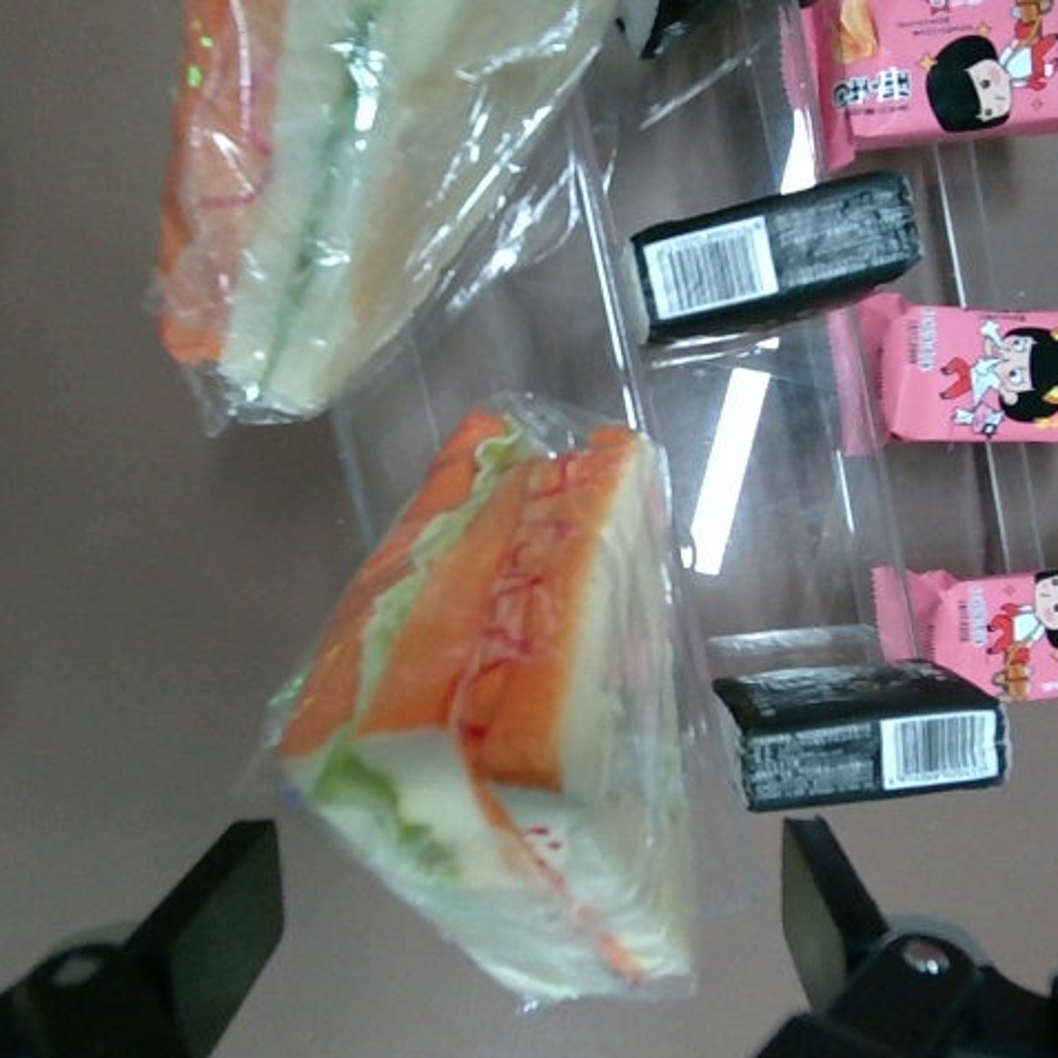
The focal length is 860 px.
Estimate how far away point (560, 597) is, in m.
0.136
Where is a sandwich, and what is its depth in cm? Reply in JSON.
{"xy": [482, 708], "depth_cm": 11.5}
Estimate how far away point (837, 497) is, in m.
0.370
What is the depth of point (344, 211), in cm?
15.8
